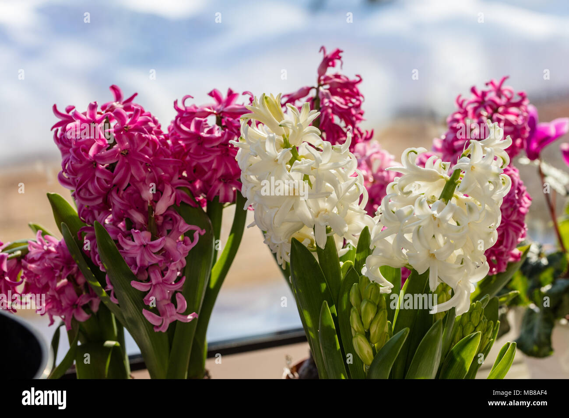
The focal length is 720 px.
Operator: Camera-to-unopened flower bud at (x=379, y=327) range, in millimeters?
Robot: The picture puts the unopened flower bud at (x=379, y=327) at a depth of 398 mm.
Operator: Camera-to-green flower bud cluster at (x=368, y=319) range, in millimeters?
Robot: The picture puts the green flower bud cluster at (x=368, y=319) at a depth of 396 mm.
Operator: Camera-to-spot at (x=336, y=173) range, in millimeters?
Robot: The picture puts the spot at (x=336, y=173) at a depth of 395 mm.
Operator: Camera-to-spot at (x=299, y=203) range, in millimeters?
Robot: The picture puts the spot at (x=299, y=203) at a depth of 392 mm.
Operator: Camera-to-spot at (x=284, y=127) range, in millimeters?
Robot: The picture puts the spot at (x=284, y=127) at a depth of 398 mm.
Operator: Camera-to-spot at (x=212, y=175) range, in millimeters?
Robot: The picture puts the spot at (x=212, y=175) at a depth of 472 mm.
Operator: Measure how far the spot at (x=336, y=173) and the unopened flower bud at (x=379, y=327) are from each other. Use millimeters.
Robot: The actual distance between the spot at (x=336, y=173) and the unopened flower bud at (x=379, y=327) is close to 88 mm.
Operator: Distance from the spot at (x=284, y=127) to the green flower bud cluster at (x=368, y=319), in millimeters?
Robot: Going straight from the green flower bud cluster at (x=368, y=319) to the spot at (x=284, y=127) covers 116 mm.
